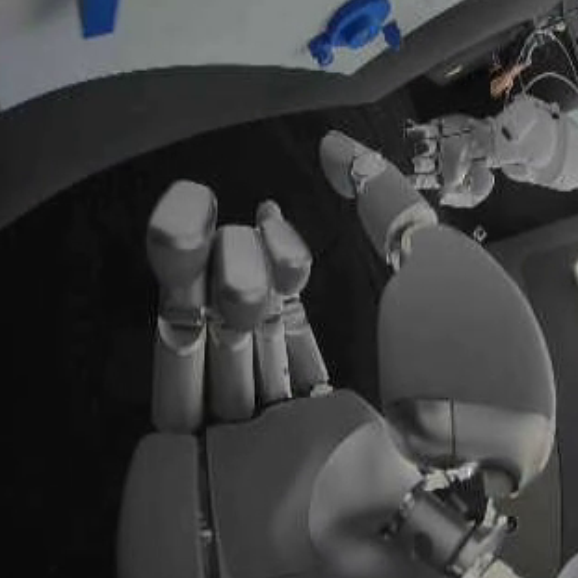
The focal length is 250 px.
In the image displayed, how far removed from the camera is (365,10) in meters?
0.142

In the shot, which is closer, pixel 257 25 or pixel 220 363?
pixel 220 363

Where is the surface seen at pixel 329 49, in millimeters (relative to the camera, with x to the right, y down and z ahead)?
(31, -173, 182)

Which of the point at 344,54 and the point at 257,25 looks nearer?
the point at 257,25

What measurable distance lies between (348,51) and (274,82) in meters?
0.095

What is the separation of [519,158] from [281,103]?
1.227 ft

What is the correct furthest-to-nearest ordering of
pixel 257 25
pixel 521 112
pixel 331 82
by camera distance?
pixel 331 82
pixel 521 112
pixel 257 25

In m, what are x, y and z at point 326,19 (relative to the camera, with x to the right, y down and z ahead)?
(0.024, -0.180, 0.159)

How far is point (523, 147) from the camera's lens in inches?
9.11

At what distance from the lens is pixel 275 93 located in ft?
0.967

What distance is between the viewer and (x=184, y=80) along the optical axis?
0.163m

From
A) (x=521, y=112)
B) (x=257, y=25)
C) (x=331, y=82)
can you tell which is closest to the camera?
(x=257, y=25)

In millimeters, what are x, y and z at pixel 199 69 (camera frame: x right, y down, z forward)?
(-75, -131, 160)

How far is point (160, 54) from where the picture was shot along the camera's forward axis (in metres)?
0.117

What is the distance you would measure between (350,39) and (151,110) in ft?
0.583

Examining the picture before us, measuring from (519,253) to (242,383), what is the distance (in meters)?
3.169

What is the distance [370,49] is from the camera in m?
0.254

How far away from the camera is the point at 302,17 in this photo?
145 mm

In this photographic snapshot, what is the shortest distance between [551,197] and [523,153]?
110.67 inches

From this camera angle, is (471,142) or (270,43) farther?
(471,142)

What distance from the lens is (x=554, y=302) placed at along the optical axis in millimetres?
1419

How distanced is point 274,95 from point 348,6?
0.173m

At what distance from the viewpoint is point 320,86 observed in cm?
35.1
